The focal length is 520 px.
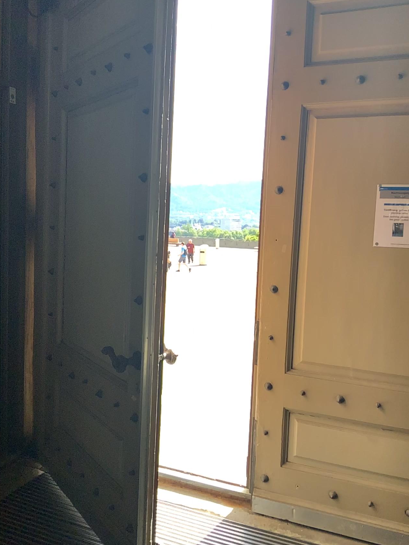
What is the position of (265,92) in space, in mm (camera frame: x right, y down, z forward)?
(315, -930, 2653)

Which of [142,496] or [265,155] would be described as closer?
[142,496]

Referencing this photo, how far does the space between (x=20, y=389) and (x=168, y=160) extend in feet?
6.40

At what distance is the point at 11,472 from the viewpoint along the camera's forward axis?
3079mm

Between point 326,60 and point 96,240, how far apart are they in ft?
4.76

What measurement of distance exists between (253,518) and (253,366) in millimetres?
800

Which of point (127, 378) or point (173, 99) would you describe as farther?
point (127, 378)

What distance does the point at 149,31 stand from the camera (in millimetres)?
2153

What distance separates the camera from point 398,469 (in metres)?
2.56

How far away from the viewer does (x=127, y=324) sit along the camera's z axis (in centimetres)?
233

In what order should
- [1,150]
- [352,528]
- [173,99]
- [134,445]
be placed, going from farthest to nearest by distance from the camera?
1. [1,150]
2. [352,528]
3. [134,445]
4. [173,99]

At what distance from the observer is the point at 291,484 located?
2754mm

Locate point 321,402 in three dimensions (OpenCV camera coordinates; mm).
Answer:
(599, 665, 2680)

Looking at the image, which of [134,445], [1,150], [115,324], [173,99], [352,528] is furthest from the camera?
[1,150]

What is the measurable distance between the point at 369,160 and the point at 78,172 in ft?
4.94

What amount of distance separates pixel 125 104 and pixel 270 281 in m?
1.14

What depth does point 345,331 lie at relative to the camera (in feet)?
8.57

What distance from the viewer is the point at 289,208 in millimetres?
2668

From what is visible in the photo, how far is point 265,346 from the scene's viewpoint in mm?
2748

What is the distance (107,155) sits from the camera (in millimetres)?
2468

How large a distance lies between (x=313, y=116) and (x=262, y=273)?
0.84m

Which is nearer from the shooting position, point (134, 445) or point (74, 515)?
point (134, 445)

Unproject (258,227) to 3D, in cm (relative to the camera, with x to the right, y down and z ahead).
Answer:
(28, -23, 272)
